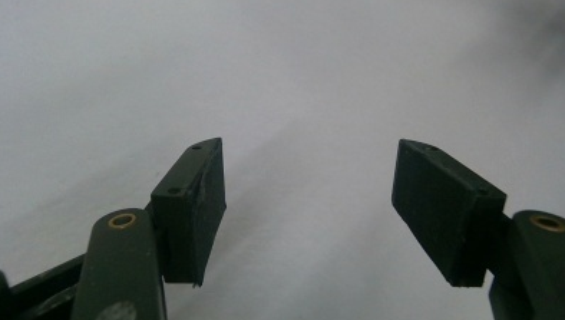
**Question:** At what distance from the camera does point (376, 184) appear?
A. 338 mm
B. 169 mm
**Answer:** B.

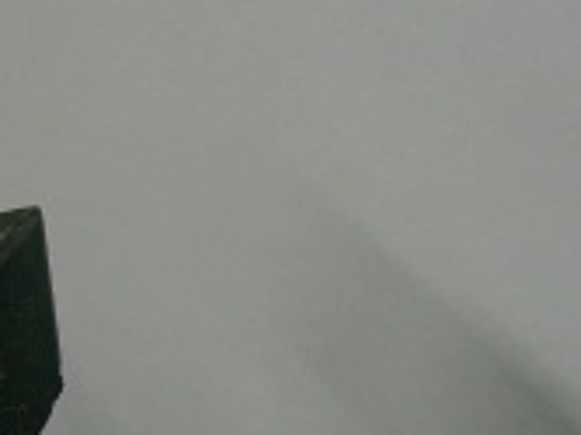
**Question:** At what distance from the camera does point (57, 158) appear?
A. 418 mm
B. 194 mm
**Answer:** B.

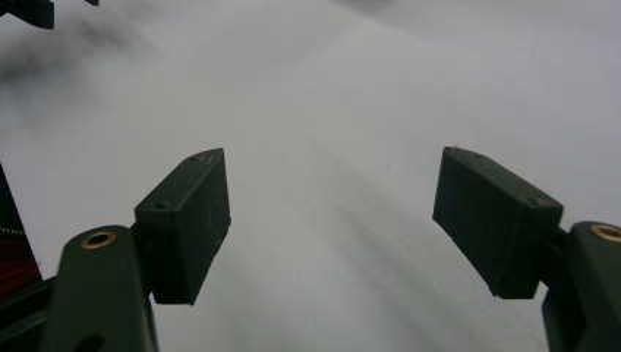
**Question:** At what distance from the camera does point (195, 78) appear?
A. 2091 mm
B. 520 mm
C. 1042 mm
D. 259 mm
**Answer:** D.

